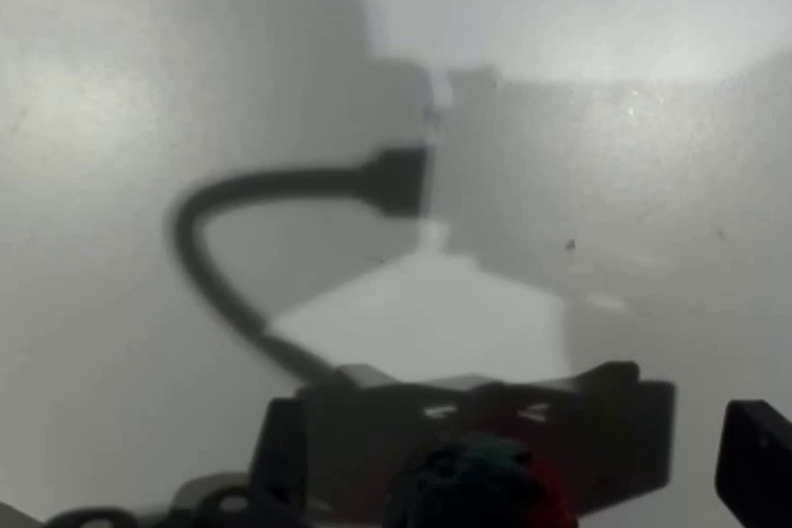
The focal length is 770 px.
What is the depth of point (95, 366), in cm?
18.9
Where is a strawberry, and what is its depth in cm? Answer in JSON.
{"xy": [487, 525], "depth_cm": 15.7}
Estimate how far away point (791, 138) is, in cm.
17.7
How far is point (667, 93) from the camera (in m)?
0.174
